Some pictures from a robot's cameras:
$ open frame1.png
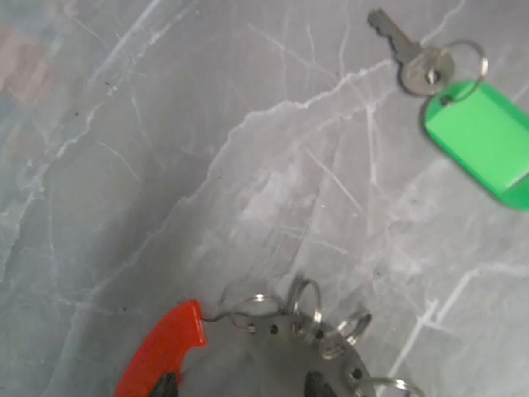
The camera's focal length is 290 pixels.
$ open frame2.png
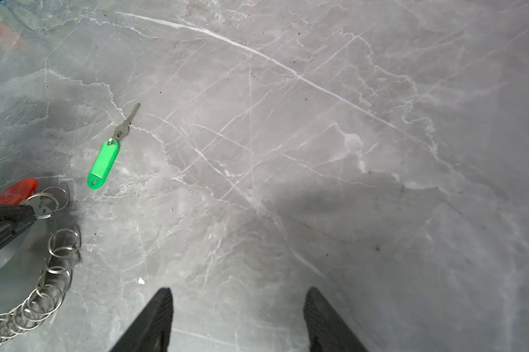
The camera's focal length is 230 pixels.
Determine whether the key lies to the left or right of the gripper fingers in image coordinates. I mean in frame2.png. Left.
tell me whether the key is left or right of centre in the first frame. Right.
